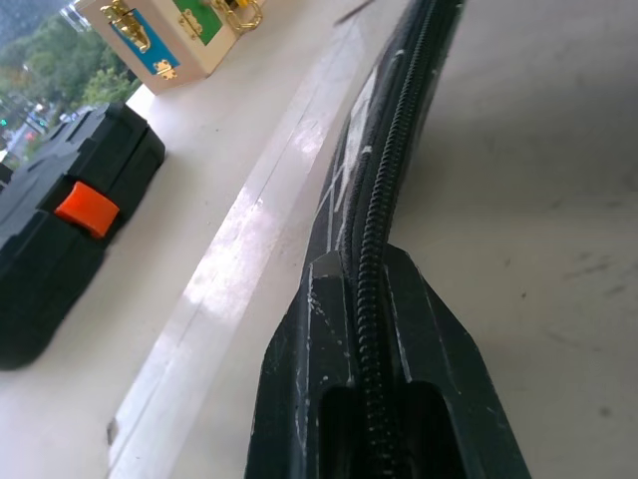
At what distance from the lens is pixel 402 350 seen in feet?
0.20

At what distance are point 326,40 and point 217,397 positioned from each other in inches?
11.74

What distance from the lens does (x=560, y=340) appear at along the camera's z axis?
0.400 ft

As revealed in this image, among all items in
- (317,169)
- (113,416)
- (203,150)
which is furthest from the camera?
(203,150)

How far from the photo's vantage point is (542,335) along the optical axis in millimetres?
125

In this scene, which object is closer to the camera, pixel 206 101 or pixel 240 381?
pixel 240 381

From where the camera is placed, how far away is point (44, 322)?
0.25 meters

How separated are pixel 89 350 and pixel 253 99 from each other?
22.9cm

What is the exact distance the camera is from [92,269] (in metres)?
0.28

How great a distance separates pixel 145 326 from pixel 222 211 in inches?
3.33

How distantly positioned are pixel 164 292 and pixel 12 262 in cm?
9.8

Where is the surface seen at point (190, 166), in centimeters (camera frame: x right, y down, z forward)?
(-10.5, -6.3, 32.0)

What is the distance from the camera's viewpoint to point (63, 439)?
0.20 meters

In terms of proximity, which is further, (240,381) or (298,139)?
(298,139)

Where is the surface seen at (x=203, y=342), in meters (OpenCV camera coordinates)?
(-0.057, 0.049, 0.194)

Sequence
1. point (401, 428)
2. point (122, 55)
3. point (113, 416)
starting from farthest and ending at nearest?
point (122, 55) > point (113, 416) > point (401, 428)

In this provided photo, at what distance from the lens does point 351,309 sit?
6.7 cm

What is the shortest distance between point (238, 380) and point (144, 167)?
8.80 inches

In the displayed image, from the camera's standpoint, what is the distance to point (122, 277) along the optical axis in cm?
26.8

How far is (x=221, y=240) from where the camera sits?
238mm

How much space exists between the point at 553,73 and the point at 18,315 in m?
0.33

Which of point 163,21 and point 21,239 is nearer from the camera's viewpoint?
point 21,239

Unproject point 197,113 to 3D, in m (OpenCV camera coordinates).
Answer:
(-0.118, -0.126, 0.377)
